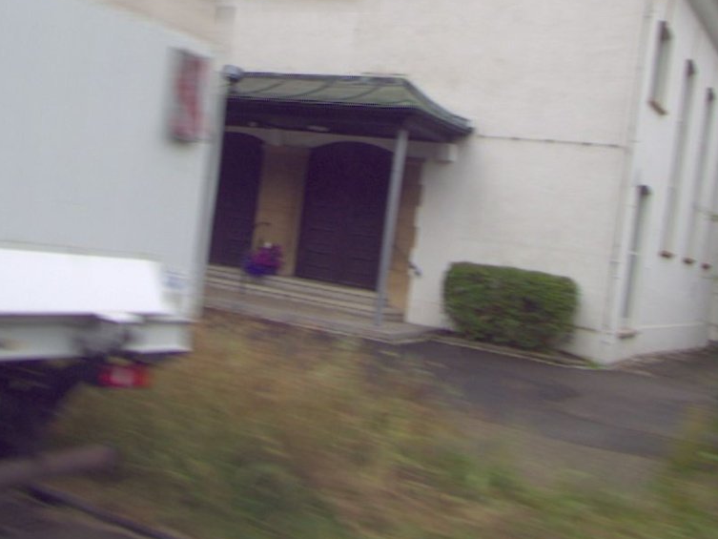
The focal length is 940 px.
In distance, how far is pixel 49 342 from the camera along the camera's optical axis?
3.96m

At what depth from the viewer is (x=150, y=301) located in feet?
14.3

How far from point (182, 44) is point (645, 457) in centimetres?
521

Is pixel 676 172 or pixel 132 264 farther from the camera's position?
pixel 676 172

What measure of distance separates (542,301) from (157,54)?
9.94m

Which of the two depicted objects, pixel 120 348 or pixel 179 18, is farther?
pixel 179 18

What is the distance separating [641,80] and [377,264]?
4977mm

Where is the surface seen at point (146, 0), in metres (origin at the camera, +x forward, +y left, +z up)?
(4.24, 0.99, 1.20)

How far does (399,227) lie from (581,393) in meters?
5.20

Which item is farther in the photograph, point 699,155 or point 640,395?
point 699,155

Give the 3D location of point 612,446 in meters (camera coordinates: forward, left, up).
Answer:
(8.02, -2.06, -1.40)

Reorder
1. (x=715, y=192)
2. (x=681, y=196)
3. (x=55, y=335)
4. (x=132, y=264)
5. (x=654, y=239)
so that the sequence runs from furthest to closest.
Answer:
(x=715, y=192)
(x=681, y=196)
(x=654, y=239)
(x=132, y=264)
(x=55, y=335)

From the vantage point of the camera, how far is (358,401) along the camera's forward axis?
6.02 m

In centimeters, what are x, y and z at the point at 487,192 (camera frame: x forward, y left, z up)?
(1473, -195, 116)

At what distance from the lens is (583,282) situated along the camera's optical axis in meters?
14.0

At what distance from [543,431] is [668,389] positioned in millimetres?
5036

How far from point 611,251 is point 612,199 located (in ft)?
2.39

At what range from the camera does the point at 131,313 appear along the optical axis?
13.8 feet

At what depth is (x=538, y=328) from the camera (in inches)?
539

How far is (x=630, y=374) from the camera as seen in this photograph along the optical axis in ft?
45.0

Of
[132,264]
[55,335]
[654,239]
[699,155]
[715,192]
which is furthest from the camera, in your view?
[715,192]

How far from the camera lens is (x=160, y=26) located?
436 cm

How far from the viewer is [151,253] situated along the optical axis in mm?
4463
